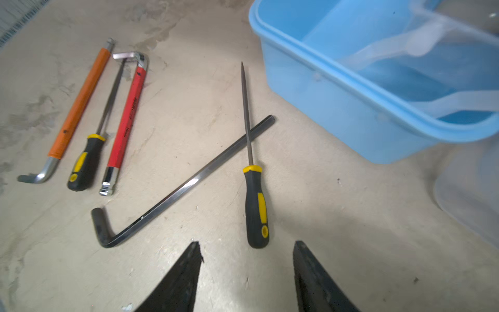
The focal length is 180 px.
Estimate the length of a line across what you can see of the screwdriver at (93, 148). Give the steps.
Physical size ≈ 13.6 cm
Edges: (76, 191), (119, 84)
Apparent size = sqrt((119 - 76)^2 + (191 - 84)^2) = 115 px
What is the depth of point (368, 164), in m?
0.149
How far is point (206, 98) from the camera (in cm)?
20.4
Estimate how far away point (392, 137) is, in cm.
10.7
